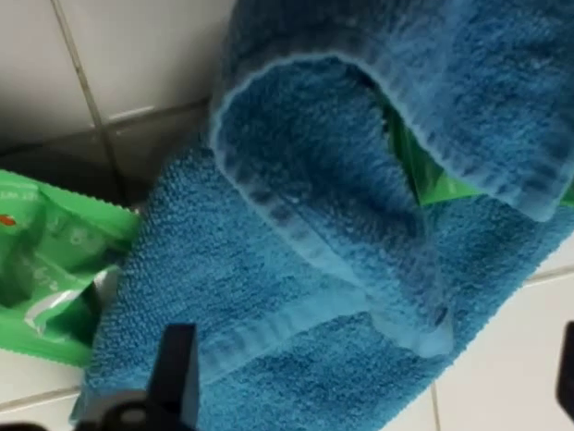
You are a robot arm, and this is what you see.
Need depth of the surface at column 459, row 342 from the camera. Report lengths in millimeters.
I'd estimate 282 mm.
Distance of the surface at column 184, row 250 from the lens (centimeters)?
Somewhere near 23.9 cm.
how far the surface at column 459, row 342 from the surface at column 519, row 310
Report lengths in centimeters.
Estimated: 4.9 cm.
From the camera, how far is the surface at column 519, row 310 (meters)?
It's roughly 0.315 m from the lens.
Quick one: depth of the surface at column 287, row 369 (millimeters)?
It's roughly 293 mm from the lens.
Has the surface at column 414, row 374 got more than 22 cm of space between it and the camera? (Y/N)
Y
